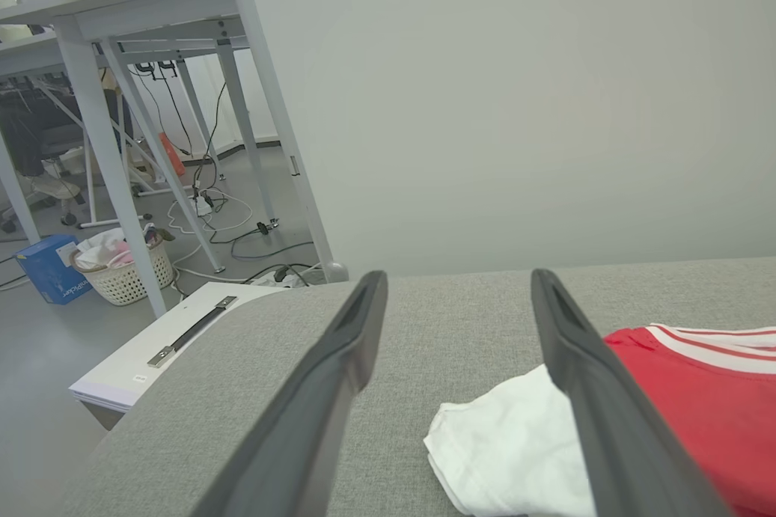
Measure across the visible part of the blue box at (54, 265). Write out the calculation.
Actual span ≈ 21.0 cm
Opposite edges: (42, 240), (71, 300)
Span in the image = √((71 − 42)² + (300 − 240)²) = 67 px
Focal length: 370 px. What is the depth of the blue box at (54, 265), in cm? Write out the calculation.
Depth = focal length × actual span / span in the image = 370 × 21.0 / 67 = 116.0 cm
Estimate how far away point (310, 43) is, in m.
0.51
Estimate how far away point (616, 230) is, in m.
0.60
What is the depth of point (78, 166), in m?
1.79
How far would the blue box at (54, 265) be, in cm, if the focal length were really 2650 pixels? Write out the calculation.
Depth = focal length × actual span / span in the image = 2650 × 21.0 / 67 = 830.6 cm
